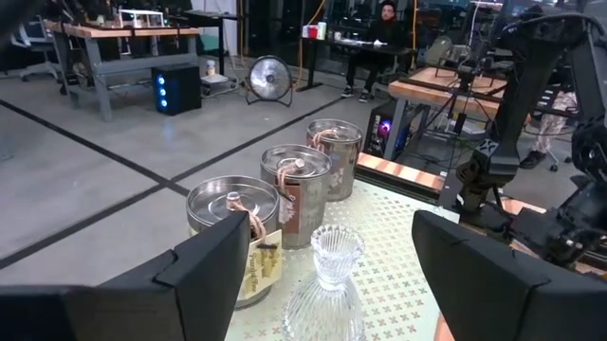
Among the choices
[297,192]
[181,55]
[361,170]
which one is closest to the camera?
[297,192]

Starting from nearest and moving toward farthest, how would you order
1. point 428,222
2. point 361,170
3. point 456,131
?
point 428,222 < point 361,170 < point 456,131

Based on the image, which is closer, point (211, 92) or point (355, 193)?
point (355, 193)

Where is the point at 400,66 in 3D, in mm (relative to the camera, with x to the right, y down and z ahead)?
(1148, -1289, 3686)

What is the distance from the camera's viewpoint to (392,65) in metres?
3.878

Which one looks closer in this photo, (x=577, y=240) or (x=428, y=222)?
(x=428, y=222)

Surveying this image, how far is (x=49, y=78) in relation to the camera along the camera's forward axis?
13.913 feet

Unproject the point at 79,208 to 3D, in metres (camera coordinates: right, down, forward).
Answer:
(-1.427, 0.223, 1.916)

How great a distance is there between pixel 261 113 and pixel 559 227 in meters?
3.591

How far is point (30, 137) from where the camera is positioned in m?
2.700

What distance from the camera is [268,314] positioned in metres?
0.257

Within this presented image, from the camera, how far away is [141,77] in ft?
11.921

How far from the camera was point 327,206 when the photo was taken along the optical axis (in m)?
0.406

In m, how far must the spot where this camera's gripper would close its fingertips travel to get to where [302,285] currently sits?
0.162

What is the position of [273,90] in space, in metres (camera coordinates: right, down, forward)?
(-0.381, -0.996, 3.675)

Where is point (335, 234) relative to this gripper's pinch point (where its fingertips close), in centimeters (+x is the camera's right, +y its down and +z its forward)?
(1.1, 2.5, 11.2)

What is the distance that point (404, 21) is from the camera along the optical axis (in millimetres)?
3672

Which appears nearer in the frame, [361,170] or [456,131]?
[361,170]

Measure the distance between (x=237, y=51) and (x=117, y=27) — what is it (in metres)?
2.276

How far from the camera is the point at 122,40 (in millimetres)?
3184

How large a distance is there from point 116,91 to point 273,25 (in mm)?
2548

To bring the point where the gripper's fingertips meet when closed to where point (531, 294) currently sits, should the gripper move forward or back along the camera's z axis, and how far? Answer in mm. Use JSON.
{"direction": "back", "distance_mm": 52}

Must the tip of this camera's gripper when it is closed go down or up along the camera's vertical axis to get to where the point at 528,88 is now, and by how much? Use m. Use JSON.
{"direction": "up", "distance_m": 0.167}

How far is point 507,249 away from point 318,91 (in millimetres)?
4867

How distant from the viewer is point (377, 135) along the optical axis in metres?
2.103

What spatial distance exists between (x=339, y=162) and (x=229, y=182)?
0.535 ft

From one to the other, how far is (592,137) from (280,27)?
4.983 m
